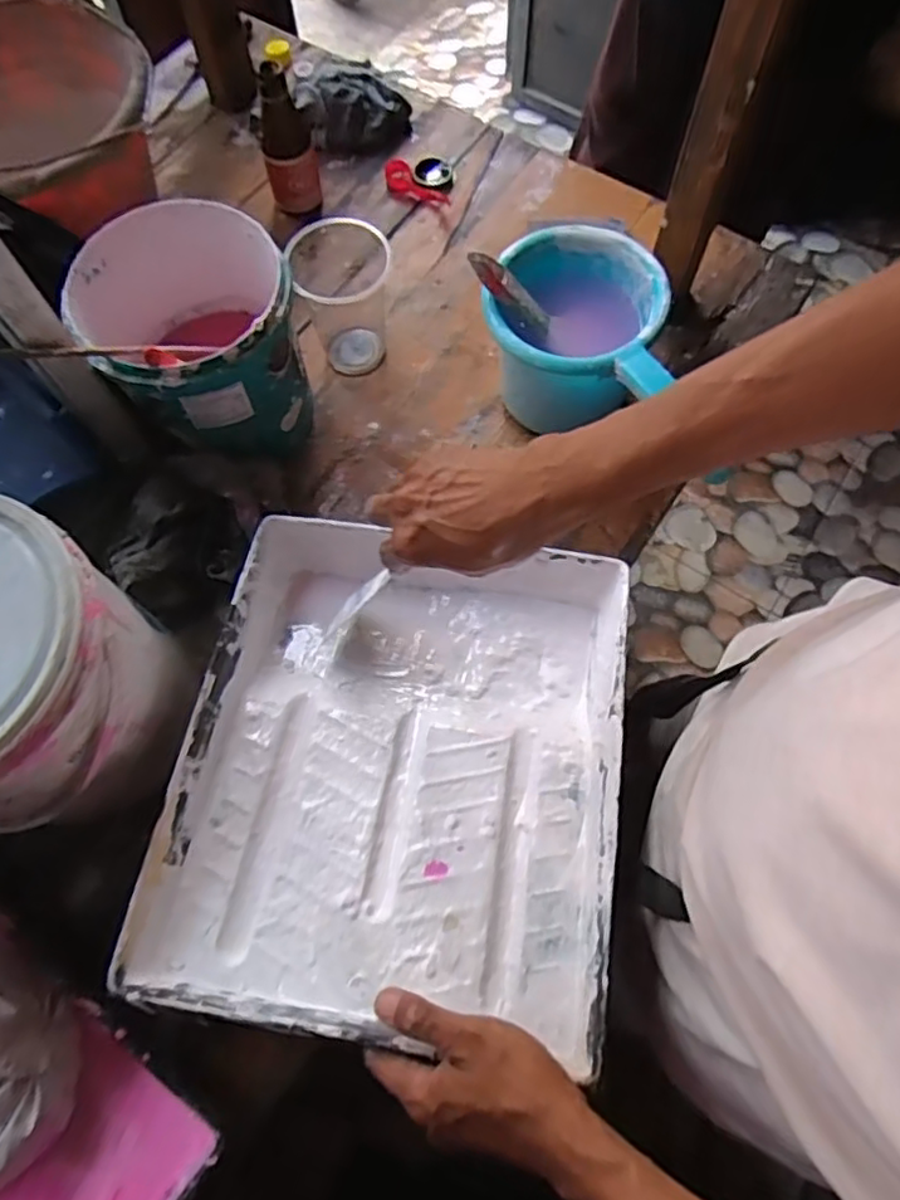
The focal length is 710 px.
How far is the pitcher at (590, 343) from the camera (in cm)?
61.3
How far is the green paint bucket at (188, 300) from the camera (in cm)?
59.9
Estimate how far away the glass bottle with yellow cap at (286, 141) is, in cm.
70.3
